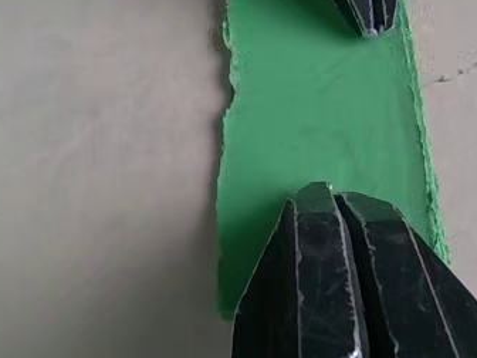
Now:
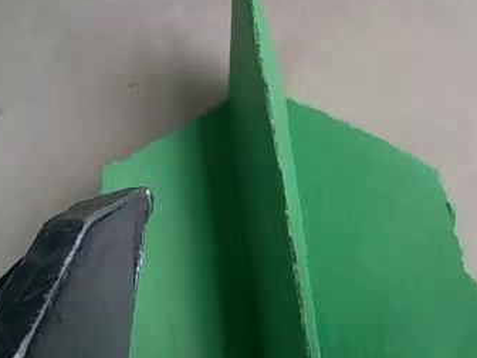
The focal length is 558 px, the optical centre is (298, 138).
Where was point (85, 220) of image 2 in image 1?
on the gripper
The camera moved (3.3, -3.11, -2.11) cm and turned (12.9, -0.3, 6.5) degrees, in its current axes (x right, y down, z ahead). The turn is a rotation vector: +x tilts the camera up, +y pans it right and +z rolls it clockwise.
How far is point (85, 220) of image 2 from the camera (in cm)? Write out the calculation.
In image 1: it moves with the camera, so can't triangulate
Depth ≈ 7.7 cm
